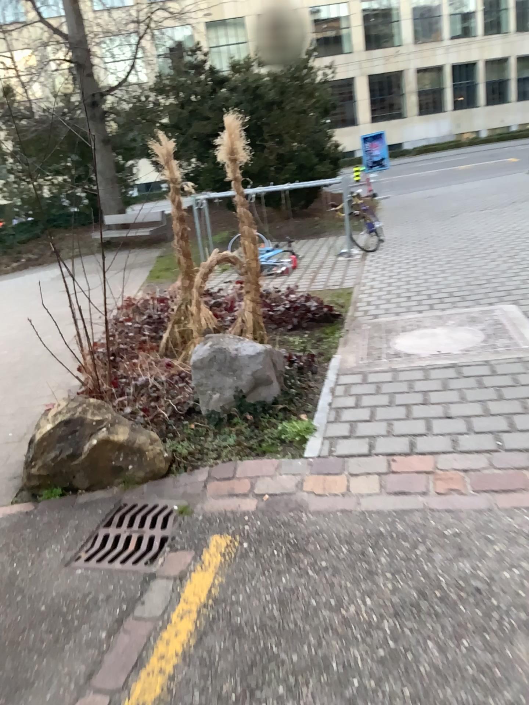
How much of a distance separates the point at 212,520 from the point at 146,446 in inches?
26.1

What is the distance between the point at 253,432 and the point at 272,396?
0.33 meters

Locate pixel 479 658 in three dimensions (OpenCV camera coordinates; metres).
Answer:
(0.63, 0.91, 1.71)

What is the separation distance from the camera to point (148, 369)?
13.5 feet

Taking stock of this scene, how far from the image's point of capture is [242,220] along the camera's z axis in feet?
13.9

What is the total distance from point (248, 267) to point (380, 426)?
67.8 inches

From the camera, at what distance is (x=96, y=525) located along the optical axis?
2686mm

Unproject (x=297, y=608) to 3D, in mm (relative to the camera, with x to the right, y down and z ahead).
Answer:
(118, 907, 2020)

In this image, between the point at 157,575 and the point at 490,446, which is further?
the point at 490,446

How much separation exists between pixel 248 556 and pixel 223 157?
9.53 ft

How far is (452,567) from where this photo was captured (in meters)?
2.09

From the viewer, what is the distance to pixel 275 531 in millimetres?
2457

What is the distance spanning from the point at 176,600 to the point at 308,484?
0.84 metres

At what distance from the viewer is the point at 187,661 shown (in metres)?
1.87

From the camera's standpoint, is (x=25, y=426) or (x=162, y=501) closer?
(x=162, y=501)

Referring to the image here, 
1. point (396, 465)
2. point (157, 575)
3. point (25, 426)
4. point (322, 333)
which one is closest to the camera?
point (157, 575)

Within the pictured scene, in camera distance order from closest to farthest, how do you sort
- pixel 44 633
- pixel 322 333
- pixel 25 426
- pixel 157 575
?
pixel 44 633 → pixel 157 575 → pixel 25 426 → pixel 322 333

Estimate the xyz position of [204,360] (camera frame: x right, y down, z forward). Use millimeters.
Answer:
(-350, 94, 3467)

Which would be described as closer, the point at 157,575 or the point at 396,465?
the point at 157,575

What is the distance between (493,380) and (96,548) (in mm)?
2381

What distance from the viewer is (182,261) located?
418cm

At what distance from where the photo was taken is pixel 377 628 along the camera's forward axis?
188 cm

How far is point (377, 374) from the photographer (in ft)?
12.6
